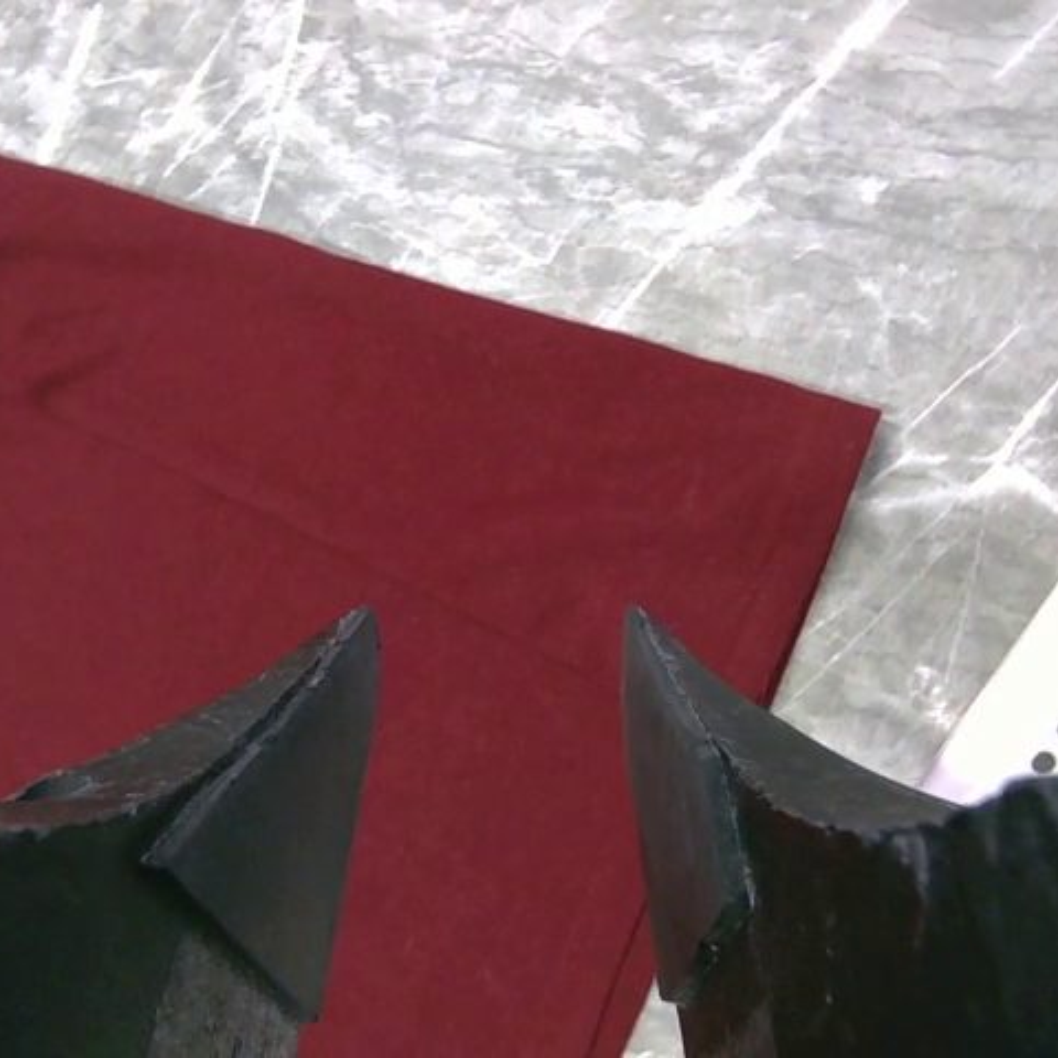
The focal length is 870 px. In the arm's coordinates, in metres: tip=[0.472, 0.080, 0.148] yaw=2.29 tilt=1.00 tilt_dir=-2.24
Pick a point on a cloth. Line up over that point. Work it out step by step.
Cloth: at (124, 435)
Spot straight below the gripper: (630, 621)
Gap right in the image ≈ -0.193 m
Gap up in the image ≈ 0.069 m
Image right, in the arm's axes = (cos(yaw), sin(yaw)) = (cos(2.29), sin(2.29)) = (-0.659, 0.752)
Image up, in the arm's axes = (-sin(yaw), cos(yaw)) = (-0.752, -0.659)
Move = gap right * image right + gap up * image up = -0.193 * (-0.659, 0.752) + 0.069 * (-0.752, -0.659) = (0.075, -0.191) m
Target = tip + move = (0.472, 0.080) + (0.075, -0.191) = (0.547, -0.111) m
Length of the move = sqrt(0.075^2 + (-0.191)^2) = 0.205 m
Lined up to begin with (within 0.02 m)? 0.205 >= 0.02, so no
